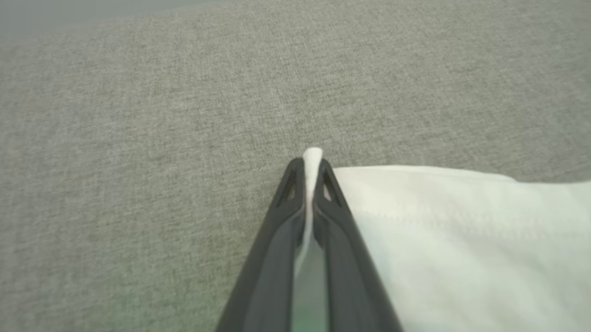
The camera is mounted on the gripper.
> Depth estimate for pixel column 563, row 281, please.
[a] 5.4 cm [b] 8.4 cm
[b]
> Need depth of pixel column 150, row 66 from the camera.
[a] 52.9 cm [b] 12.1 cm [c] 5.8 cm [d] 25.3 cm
[b]
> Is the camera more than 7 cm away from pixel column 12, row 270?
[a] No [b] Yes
[b]
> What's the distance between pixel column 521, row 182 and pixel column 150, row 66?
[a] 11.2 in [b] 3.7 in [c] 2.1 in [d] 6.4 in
[d]
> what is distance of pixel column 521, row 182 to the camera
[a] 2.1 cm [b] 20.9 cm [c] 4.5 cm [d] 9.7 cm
[d]
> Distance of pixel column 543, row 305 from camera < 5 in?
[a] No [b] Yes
[b]
